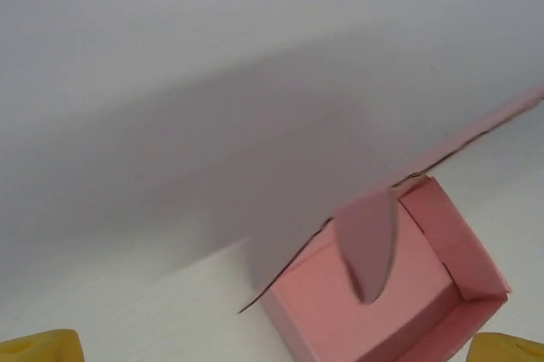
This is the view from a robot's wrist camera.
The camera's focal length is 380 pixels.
Which way must you shift to be aligned with the tray at [387, 334]: left or right?
right
